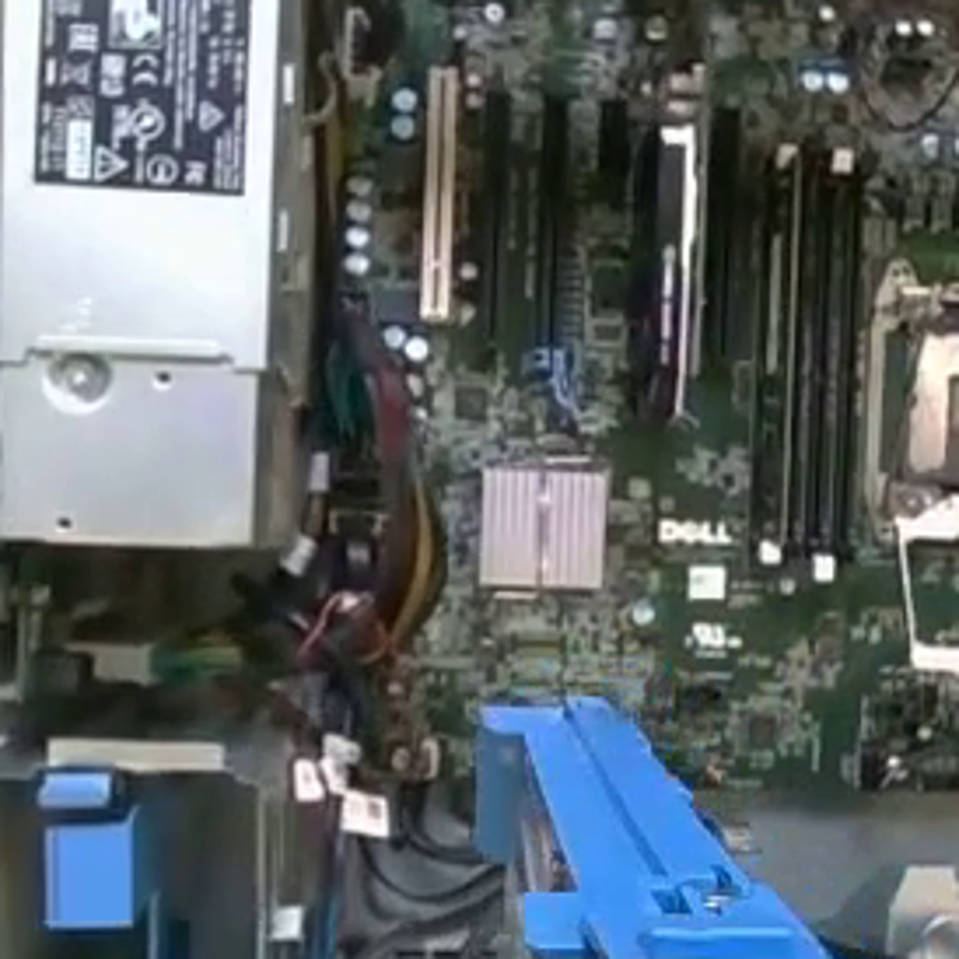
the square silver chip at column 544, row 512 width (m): 0.044
